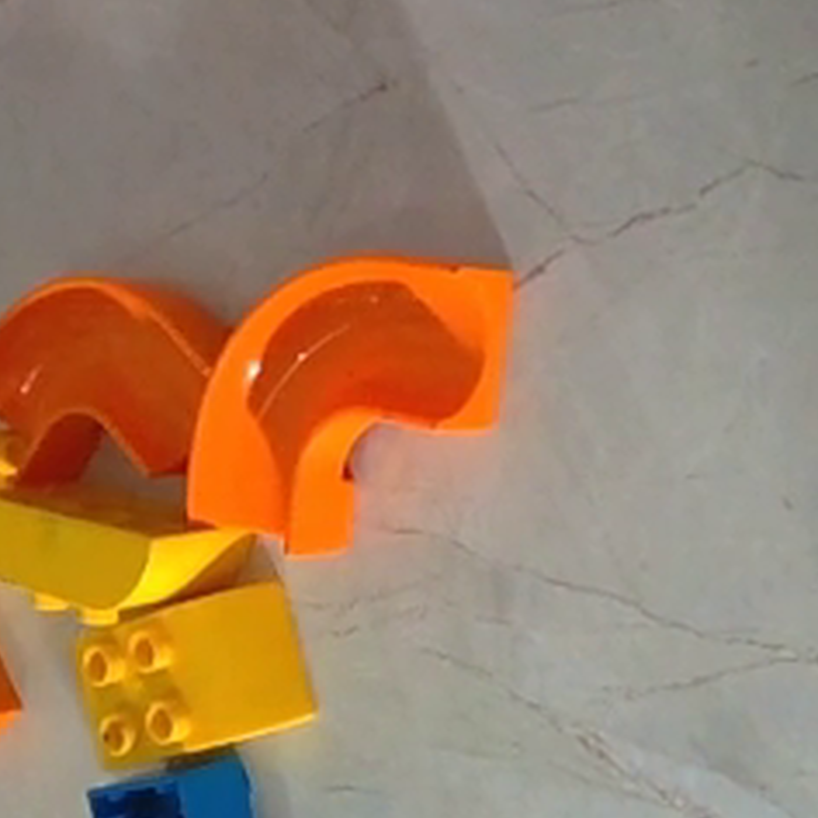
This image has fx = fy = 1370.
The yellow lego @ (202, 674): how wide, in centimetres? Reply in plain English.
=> For the yellow lego @ (202, 674), the width is 3.1 centimetres.
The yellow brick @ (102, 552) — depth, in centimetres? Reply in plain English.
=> Along the camera's viewing axis, the yellow brick @ (102, 552) is 29.1 centimetres out.
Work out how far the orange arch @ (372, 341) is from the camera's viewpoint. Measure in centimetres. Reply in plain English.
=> The z-distance from the camera to the orange arch @ (372, 341) is 27.3 centimetres.
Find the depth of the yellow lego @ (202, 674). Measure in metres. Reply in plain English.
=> The yellow lego @ (202, 674) appears at a camera distance of 0.296 metres.
